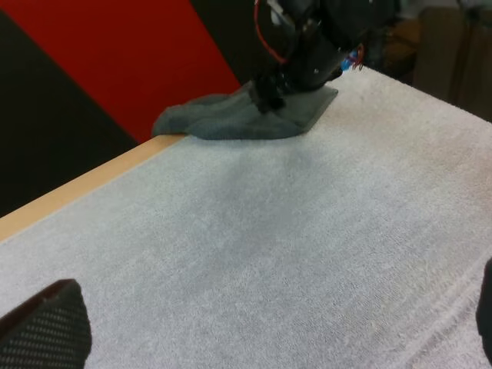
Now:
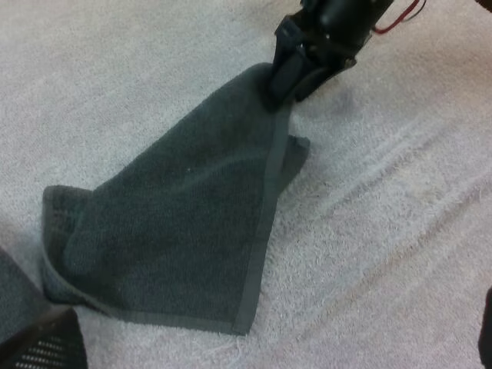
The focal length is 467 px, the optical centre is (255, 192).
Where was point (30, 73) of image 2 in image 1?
[125, 257]
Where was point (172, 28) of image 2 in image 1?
[241, 201]
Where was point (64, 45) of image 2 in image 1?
[153, 229]
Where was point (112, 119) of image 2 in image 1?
[195, 290]
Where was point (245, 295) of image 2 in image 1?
out of view
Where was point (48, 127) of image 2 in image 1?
[141, 303]
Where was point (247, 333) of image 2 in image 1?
out of view
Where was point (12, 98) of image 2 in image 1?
[111, 280]
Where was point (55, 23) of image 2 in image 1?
[145, 211]
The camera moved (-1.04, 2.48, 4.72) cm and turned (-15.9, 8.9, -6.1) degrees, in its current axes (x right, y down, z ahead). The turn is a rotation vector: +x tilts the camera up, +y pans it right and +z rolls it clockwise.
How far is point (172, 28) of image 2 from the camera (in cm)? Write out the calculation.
Match in image 1: (241, 201)
Lens distortion: small
Without the rotation = (241, 201) rotated by (15.9, -8.9, 6.1) degrees = (172, 62)
Shift in y = 62 - 28 = 34 px
Pixels from centre = 62 - 192 = -130 px
Depth = (focal length * move down - pixels from centre * move ahead) / shift = (467 * 2.48 - (-130) * 4.72) / 34 = (1158.16 - (-613.6)) / 34 = 1771.76 / 34 = 52.1 cm
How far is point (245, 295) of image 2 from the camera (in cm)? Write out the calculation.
Match in image 1: out of view, so can't triangulate
Estimated depth ≈ 39.5 cm
